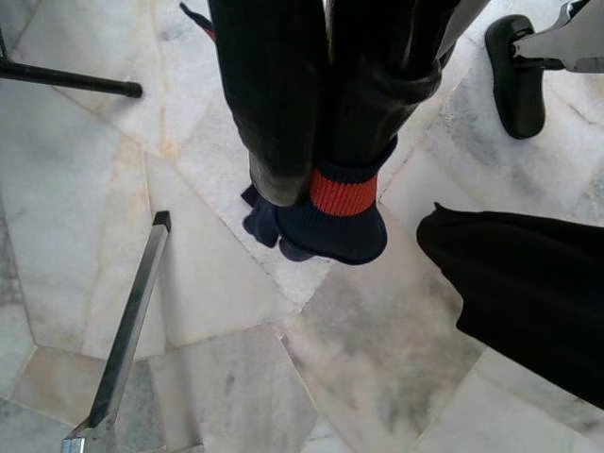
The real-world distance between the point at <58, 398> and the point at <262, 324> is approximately 386 millimetres.
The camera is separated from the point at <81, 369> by 655 millimetres.
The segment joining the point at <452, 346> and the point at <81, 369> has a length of 646 millimetres.
